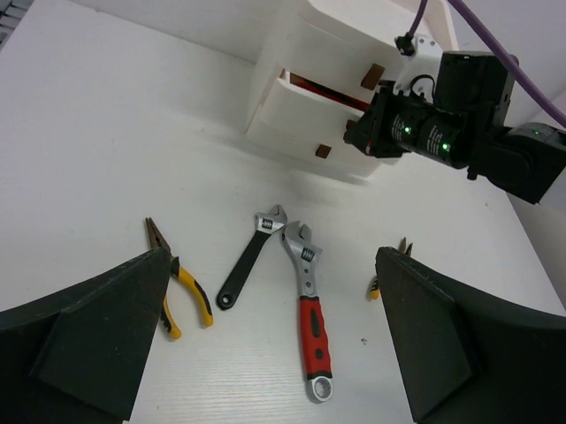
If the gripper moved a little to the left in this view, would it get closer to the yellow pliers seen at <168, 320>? yes
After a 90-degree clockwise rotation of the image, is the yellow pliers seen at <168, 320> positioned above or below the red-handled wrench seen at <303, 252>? above
